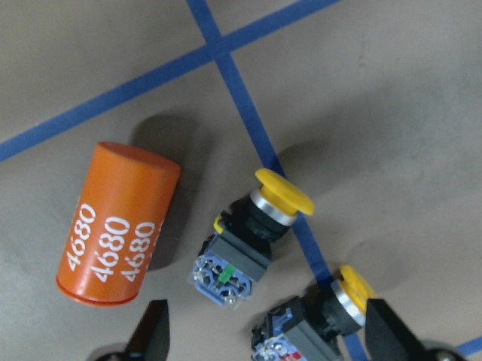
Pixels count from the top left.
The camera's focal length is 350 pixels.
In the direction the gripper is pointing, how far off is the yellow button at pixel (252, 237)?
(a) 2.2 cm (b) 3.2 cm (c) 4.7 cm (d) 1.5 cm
(b)
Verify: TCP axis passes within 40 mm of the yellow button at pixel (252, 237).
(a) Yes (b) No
(a)
